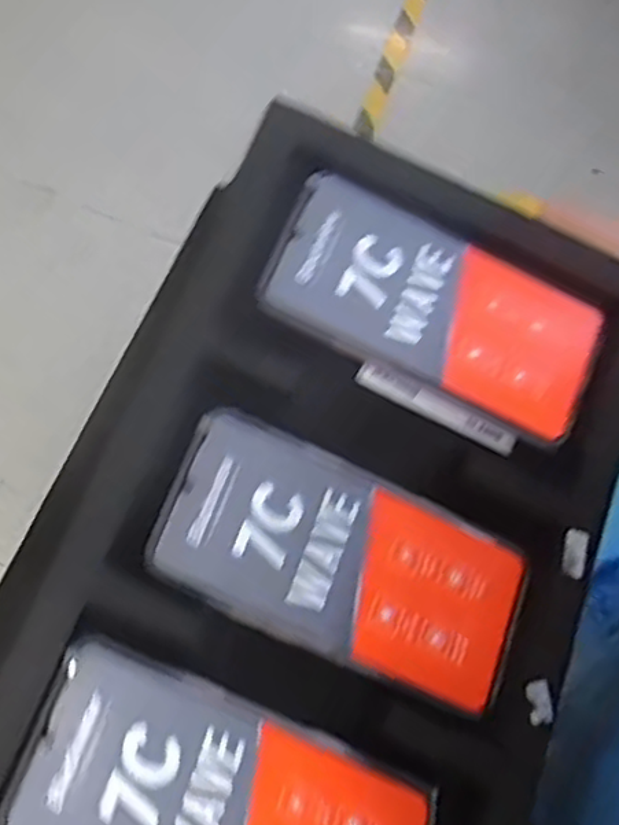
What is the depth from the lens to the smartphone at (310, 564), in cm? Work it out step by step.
Opposite edges: (171, 487), (509, 636)
Actual size parallel to the image plane ~ 16.4 cm
Apparent size = sqrt((509 - 171)**2 + (636 - 487)**2) = 369 px
Focal length ~ 780 px
Depth = focal length * actual size / apparent size = 780 * 16.4 / 369 = 34.7 cm
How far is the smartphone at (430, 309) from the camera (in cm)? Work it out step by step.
Opposite edges: (284, 232), (587, 384)
Actual size parallel to the image plane ~ 16.6 cm
Apparent size = sqrt((587 - 284)**2 + (384 - 232)**2) = 339 px
Depth = focal length * actual size / apparent size = 780 * 16.6 / 339 = 38.2 cm
